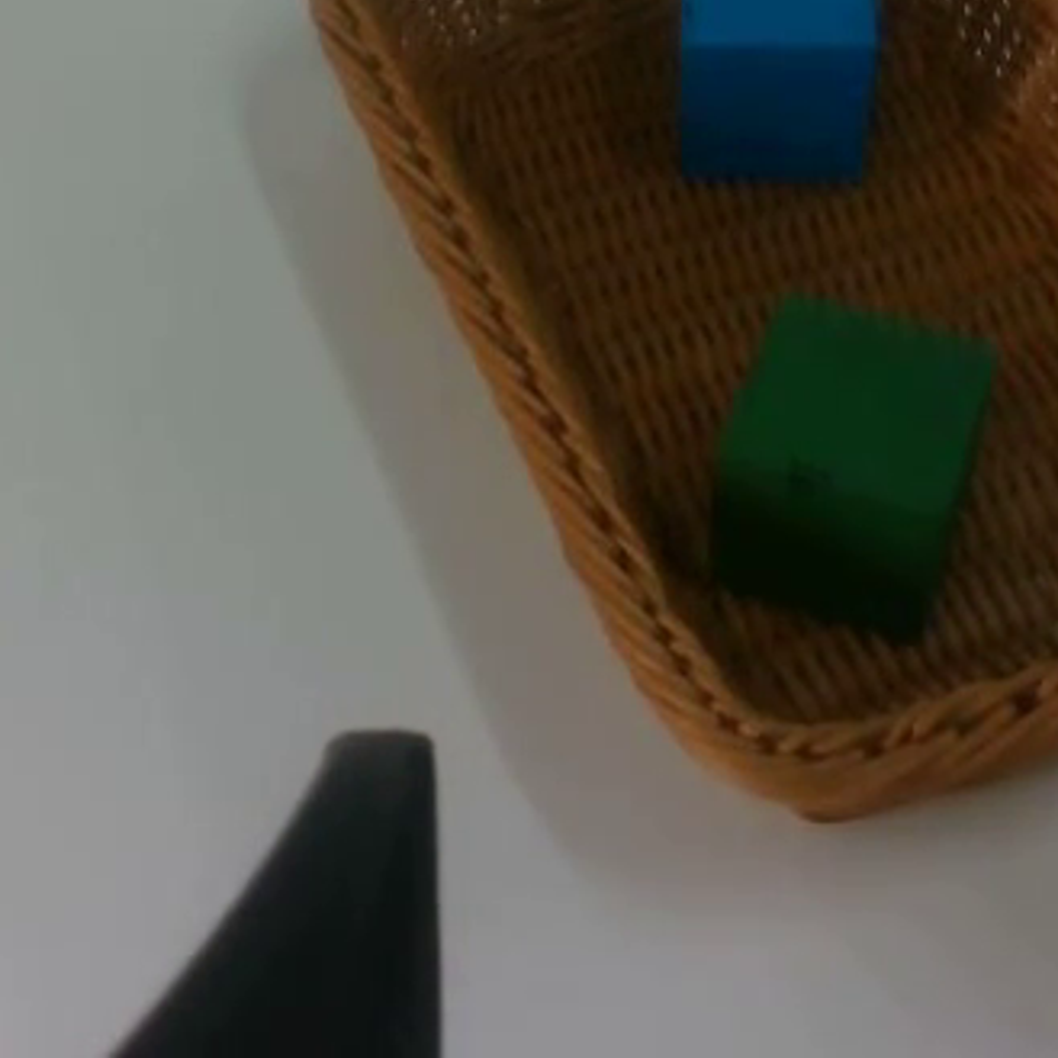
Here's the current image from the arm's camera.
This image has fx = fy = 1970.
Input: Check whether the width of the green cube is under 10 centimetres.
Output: Yes.
